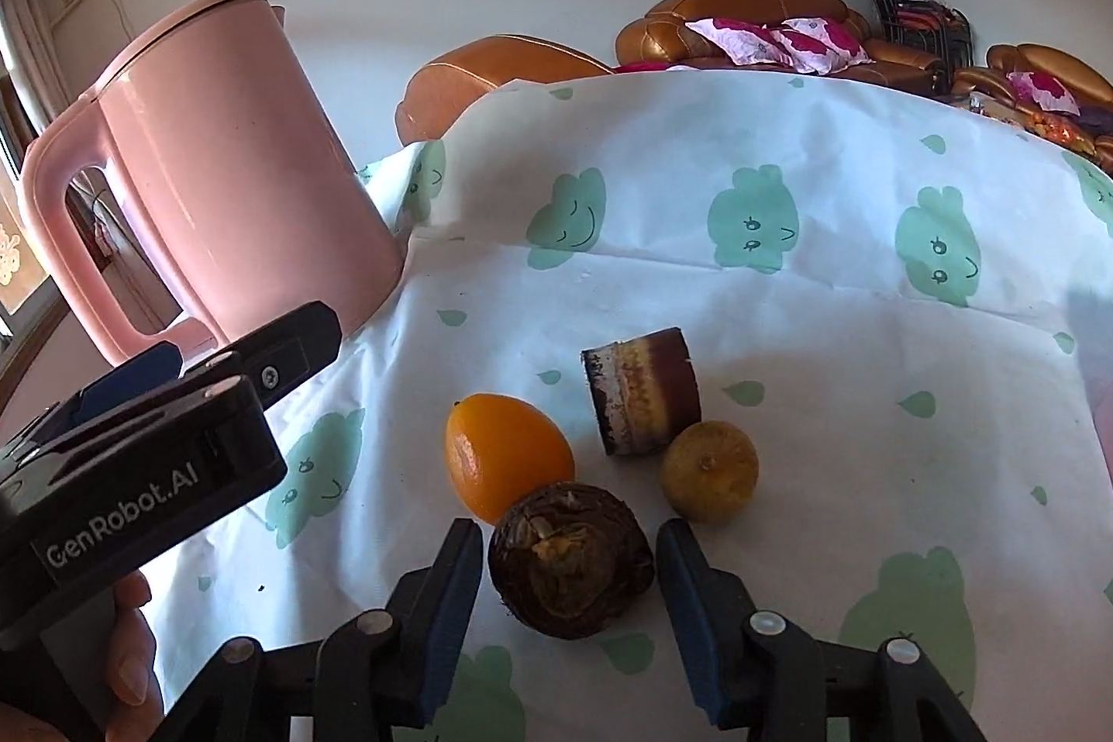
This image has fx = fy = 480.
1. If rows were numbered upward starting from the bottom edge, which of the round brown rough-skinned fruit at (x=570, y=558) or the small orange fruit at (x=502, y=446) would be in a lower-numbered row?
the round brown rough-skinned fruit
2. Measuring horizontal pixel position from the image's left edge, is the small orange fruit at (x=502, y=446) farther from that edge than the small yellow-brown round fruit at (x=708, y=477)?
no
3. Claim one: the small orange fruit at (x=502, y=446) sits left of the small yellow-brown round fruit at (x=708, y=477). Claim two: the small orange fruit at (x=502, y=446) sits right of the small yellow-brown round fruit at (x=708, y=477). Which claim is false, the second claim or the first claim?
the second claim
